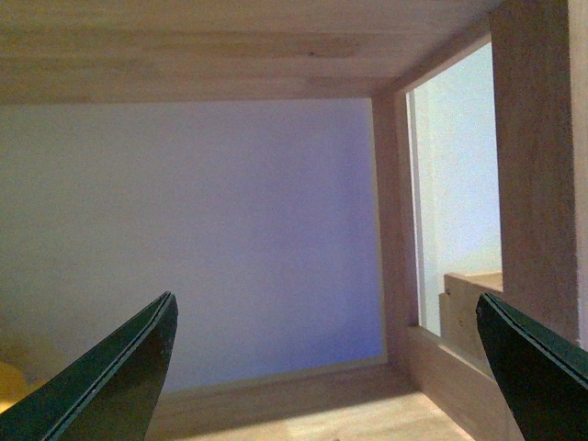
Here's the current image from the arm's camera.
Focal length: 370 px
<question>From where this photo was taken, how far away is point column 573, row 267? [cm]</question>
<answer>around 23.2cm</answer>
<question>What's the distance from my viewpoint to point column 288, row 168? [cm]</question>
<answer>around 51.4cm</answer>
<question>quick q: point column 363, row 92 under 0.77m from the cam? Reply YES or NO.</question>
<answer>YES</answer>
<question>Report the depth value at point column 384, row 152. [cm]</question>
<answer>around 48.7cm</answer>
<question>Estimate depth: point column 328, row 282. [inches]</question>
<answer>around 21.3in</answer>
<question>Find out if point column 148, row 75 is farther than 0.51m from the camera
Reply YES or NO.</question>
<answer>NO</answer>
